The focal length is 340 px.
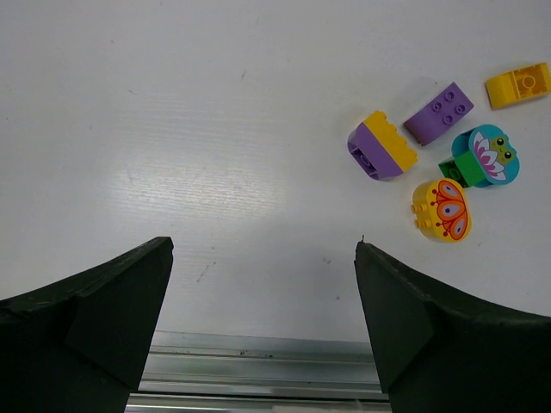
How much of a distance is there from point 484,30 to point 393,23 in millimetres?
100

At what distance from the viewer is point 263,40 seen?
0.35 meters

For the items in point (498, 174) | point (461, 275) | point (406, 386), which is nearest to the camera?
point (406, 386)

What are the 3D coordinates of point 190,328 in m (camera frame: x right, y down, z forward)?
(-0.087, 0.122, 0.346)

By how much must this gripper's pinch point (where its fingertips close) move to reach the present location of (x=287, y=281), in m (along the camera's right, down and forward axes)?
(0.019, 0.058, 0.200)

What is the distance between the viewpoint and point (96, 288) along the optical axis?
8.9 centimetres

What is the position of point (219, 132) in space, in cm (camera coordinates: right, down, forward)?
(-5.7, -8.0, 34.9)

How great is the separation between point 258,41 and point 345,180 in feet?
0.56

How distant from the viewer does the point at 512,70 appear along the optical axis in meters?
0.34

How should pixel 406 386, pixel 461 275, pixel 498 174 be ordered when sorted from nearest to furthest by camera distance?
pixel 406 386, pixel 498 174, pixel 461 275

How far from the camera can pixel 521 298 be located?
356mm

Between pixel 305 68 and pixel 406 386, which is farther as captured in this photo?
pixel 305 68

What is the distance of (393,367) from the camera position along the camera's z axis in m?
0.10

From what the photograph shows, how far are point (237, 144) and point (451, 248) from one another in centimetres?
25.0

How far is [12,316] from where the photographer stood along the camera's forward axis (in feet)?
0.21

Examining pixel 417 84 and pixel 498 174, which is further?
pixel 417 84

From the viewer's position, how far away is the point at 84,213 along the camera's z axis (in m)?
0.34

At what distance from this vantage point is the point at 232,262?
348 millimetres

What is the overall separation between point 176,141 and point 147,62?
88mm

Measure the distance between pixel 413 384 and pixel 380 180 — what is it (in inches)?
11.32

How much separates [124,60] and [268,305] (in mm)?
295

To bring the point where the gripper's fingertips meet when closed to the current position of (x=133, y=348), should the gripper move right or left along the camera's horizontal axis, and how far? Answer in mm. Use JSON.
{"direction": "left", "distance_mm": 41}

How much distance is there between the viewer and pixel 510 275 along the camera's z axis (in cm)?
35.6

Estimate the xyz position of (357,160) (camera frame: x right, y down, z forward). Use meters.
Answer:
(0.085, -0.051, 0.351)

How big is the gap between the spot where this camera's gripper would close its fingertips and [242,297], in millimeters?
213

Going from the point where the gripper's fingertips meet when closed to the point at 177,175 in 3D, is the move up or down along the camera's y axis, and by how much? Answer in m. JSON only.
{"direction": "up", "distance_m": 0.051}

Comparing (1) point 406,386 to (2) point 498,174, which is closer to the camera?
(1) point 406,386
